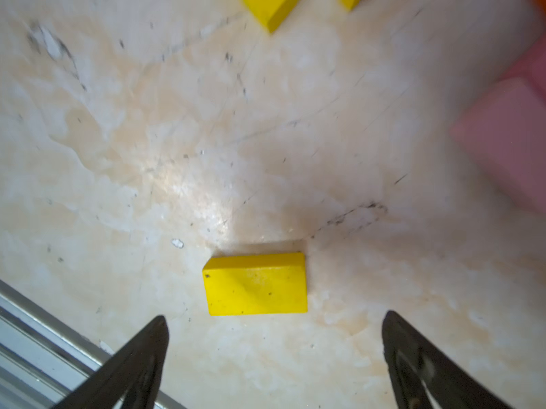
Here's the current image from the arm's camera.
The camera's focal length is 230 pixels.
Is the point at column 345, row 124 more distant from the camera than 300 millimetres?
[1] Yes [2] No
[2] No

How far is the point at column 112, row 35 from where the picture was taken?
[1] 58 millimetres [2] 85 millimetres [3] 123 millimetres [4] 179 millimetres
[3] 123 millimetres

Give the range difference of the point at column 374, row 356 relative to the point at column 126, row 126. Answer in mm.
24 millimetres.

